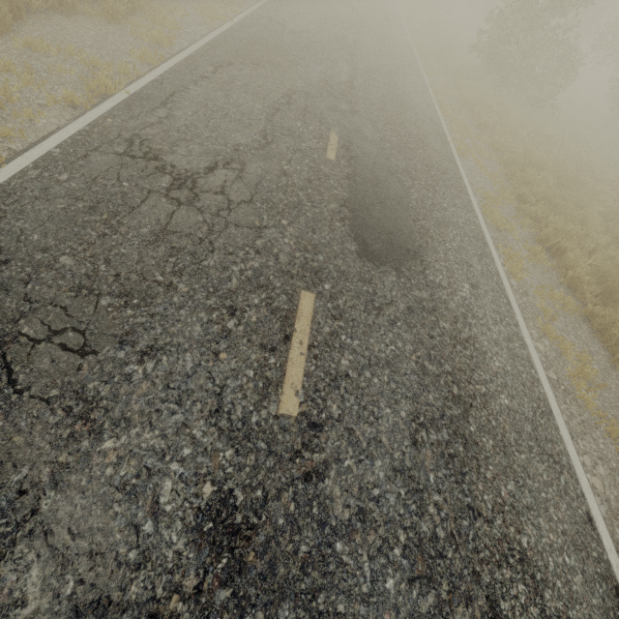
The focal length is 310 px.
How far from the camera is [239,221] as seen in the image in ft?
13.4

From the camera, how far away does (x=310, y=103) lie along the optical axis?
23.8ft

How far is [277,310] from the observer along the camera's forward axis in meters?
3.43

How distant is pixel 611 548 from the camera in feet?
10.5

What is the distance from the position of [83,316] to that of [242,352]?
1422 millimetres

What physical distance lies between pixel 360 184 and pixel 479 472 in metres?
4.82

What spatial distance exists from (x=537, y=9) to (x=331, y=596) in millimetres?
22622

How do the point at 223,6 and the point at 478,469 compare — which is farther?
the point at 223,6

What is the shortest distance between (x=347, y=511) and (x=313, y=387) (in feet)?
3.45

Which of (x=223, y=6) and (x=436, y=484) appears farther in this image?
(x=223, y=6)

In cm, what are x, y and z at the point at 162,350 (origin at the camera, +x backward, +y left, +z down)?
(-277, 132, 37)

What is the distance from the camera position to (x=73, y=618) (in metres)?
1.74

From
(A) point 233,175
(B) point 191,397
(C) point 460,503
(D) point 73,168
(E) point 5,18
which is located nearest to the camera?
(B) point 191,397

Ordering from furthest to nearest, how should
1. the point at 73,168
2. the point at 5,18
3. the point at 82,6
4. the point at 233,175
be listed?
the point at 82,6, the point at 5,18, the point at 233,175, the point at 73,168

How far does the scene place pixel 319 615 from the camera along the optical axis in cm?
207

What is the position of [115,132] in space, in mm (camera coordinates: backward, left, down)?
(-4480, 2807, -2569)

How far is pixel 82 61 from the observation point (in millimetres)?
5648

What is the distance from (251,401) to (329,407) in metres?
0.74

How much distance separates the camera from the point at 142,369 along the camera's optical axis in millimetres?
2627

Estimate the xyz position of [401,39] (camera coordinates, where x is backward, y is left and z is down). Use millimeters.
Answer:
(-17094, -5101, -14930)

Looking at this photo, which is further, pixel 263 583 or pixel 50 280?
pixel 50 280

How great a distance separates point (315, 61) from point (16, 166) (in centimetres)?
889

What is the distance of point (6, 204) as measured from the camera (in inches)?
127
